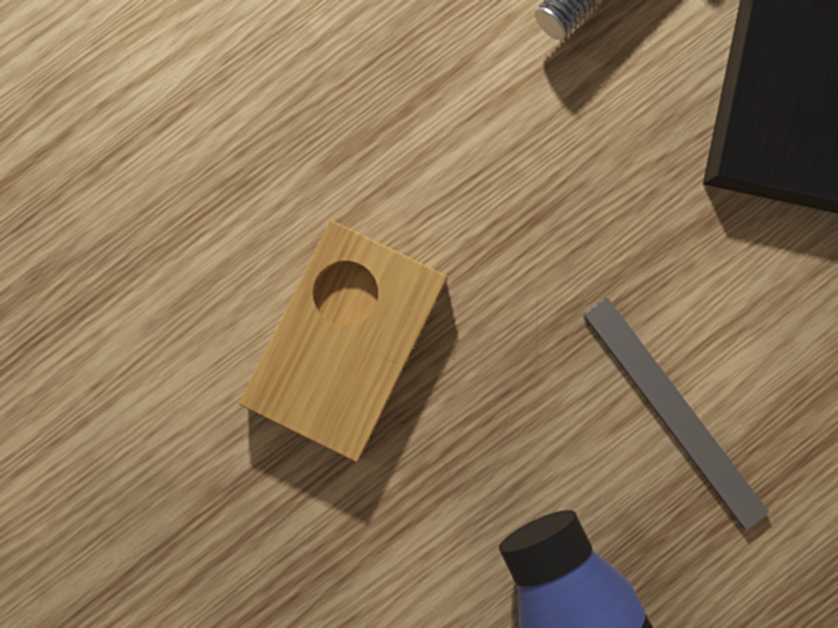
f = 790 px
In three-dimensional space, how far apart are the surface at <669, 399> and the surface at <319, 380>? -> 13.2 centimetres
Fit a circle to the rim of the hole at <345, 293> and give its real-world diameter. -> 2.4 centimetres
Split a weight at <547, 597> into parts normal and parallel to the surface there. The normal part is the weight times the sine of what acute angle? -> 55°
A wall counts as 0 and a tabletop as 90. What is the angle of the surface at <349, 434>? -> 90°
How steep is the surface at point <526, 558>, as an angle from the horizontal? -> 32°
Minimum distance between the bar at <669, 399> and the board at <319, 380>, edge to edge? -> 5.4 centimetres
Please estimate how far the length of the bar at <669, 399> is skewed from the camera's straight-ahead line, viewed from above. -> 36°
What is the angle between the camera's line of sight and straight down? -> 3°
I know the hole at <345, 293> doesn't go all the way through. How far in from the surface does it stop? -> 0.7 centimetres
